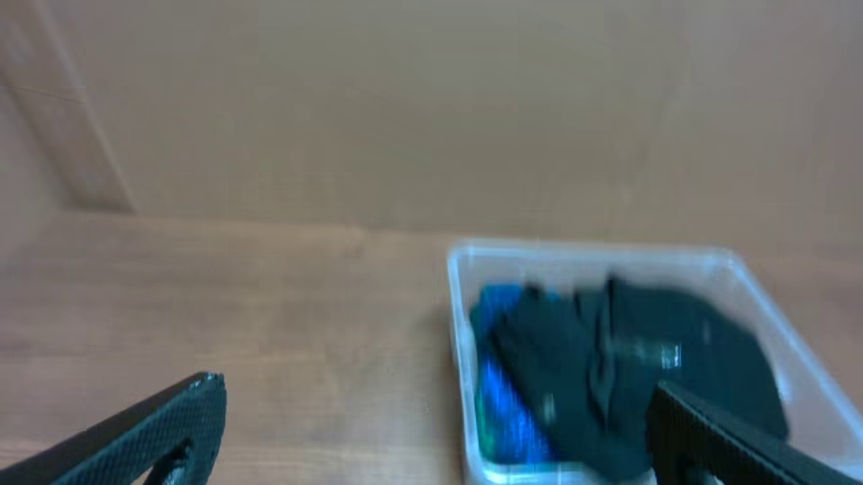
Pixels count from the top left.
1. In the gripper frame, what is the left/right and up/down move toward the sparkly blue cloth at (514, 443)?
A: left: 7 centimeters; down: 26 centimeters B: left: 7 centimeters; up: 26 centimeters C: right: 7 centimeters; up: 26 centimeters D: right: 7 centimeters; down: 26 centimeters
D: right: 7 centimeters; down: 26 centimeters
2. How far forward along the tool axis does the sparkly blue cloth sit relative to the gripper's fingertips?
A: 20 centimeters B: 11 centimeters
A: 20 centimeters
